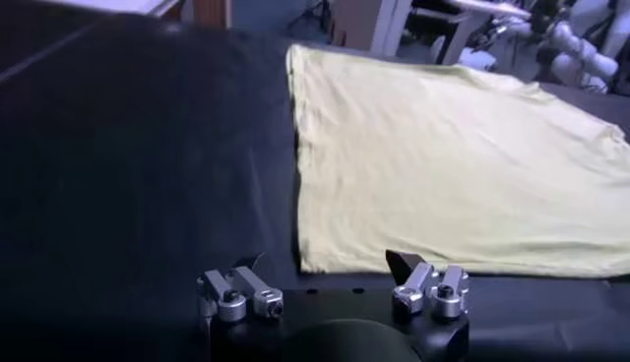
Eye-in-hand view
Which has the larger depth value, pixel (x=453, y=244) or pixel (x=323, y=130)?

pixel (x=323, y=130)

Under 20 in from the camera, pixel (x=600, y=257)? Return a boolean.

true

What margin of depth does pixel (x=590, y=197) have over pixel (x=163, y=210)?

around 3.0 in

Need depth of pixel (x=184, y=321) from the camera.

around 8.6 in

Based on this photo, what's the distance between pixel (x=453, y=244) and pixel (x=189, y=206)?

around 9.7 in

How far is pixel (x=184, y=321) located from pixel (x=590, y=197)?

around 17.4 in

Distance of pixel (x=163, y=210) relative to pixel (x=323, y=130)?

around 8.3 in

